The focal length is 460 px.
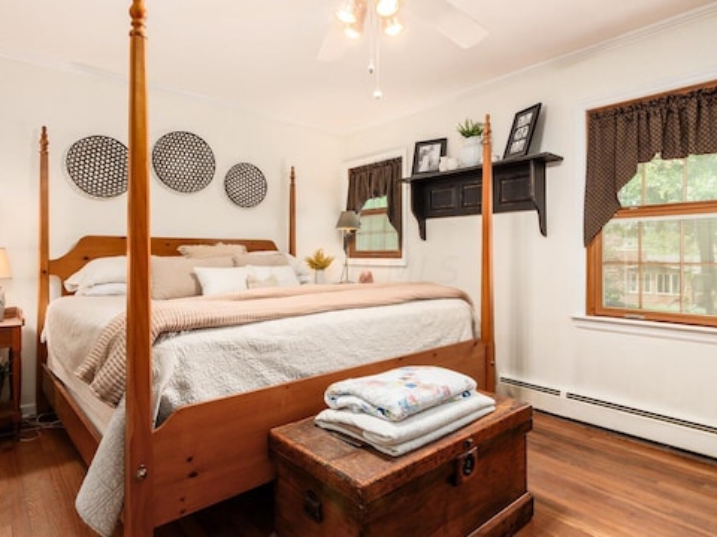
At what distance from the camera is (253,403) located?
1676mm

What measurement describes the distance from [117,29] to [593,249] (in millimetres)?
3218

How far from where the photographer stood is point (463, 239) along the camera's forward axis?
12.3ft

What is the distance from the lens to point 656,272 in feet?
8.94

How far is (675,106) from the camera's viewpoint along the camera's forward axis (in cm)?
258

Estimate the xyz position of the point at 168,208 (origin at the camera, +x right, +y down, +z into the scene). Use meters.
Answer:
(-1.52, -0.48, 3.71)

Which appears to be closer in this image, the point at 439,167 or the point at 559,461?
the point at 559,461

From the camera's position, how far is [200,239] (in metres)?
3.85

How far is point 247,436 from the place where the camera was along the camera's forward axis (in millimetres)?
1667

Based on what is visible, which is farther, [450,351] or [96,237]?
[96,237]

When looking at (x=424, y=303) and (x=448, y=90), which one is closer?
(x=424, y=303)

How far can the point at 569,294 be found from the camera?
10.1 feet

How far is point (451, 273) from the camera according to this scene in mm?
3840

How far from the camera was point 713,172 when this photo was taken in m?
2.49

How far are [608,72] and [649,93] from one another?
31cm

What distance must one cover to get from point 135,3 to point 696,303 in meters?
2.99

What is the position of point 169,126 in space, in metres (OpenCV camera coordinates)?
(-1.50, -1.14, 3.69)

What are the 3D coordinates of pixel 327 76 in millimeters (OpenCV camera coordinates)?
(-225, -1423, 3422)

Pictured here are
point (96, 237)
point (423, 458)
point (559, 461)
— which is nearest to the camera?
point (423, 458)

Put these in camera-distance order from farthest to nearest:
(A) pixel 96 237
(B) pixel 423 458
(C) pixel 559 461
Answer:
(A) pixel 96 237 → (C) pixel 559 461 → (B) pixel 423 458

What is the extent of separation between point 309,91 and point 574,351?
2784mm

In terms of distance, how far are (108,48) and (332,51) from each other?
5.56 feet

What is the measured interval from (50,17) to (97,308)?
5.45 feet
